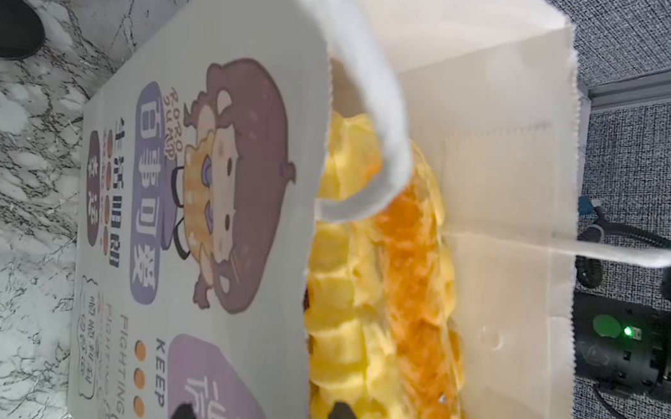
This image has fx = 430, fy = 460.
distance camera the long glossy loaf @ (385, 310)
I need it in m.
0.151 m
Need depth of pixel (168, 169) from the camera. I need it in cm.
14.3 cm
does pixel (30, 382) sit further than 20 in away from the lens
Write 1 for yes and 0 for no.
0
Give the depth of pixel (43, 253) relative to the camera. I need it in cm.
26.6 cm
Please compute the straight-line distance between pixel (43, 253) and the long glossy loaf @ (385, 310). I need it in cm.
24.7 cm
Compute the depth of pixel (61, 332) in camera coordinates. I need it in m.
0.276 m
